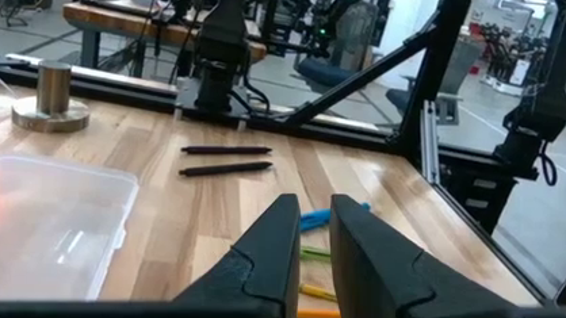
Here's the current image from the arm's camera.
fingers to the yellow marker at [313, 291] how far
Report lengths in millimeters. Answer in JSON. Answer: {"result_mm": 299}
